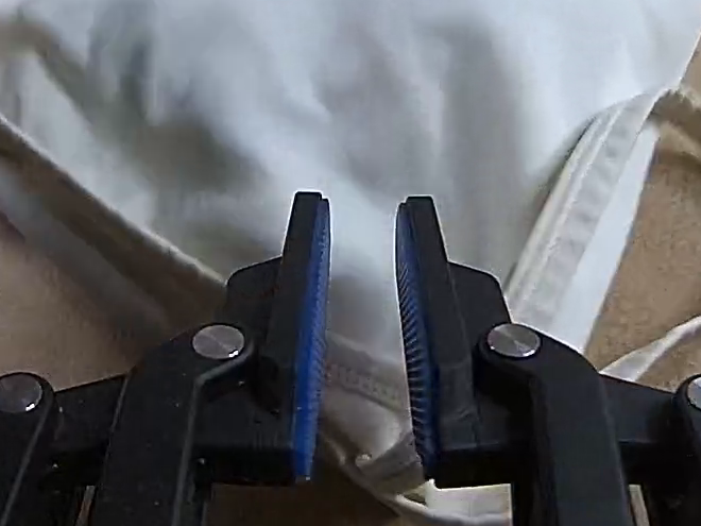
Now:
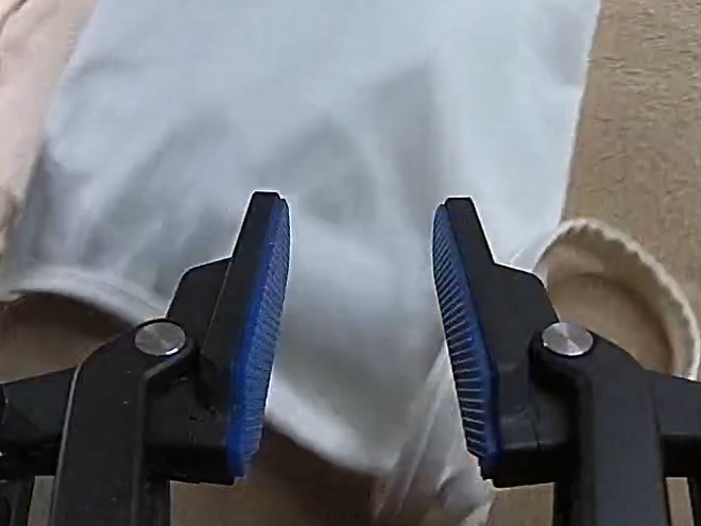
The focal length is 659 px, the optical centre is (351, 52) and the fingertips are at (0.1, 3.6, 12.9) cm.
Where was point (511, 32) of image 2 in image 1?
[608, 28]
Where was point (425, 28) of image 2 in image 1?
out of view
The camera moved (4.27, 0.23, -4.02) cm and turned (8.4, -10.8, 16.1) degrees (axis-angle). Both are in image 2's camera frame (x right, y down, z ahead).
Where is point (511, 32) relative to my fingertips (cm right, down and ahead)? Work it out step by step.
Match in image 1: (608, 28)
Lens distortion: significant, but it mostly cancels in the depth
With the camera's turn undone = (608, 28) rotated by (-8.4, 10.8, -16.1) degrees = (757, 30)
Shift in x = 757 - 511 = 246 px
Pixels from centre = 757 - 351 = 406 px
Depth = (focal length × move right - pixels from centre × move ahead) / shift = (659 × 4.27 - 406 × (-4.02)) / 246 = (2813.93 - (-1632.12)) / 246 = 4446.05 / 246 = 18.1 cm
Right of the camera = (x - centre x) × depth / focal length = (511 - 351) × 18.1 / 659 = 4.4 cm
Down from the camera = (y - centre y) × depth / focal length = (32 - 52) × 18.1 / 659 = -0.5 cm
From the fingertips = (right, down, depth) - fingertips = (4.4, -0.5, 18.1) - (0.1, 3.6, 12.9) = (4.3, -4.1, 5.2) cm
Is that point where the fingertips would close? no
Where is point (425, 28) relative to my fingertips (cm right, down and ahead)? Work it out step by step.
Match in image 1: out of view, so can't triangulate
Depth by eye ≈ 19.8 cm
Right of the camera = (x - centre x) × depth / focal length = (425 - 351) × 19.8 / 659 = 2.2 cm
Down from the camera = (y - centre y) × depth / focal length = (28 - 52) × 19.8 / 659 = -0.7 cm
From the fingertips = (right, down, depth) - fingertips = (2.2, -0.7, 19.8) - (0.1, 3.6, 12.9) = (2.1, -4.3, 6.9) cm
Is that point where the fingertips would close? no
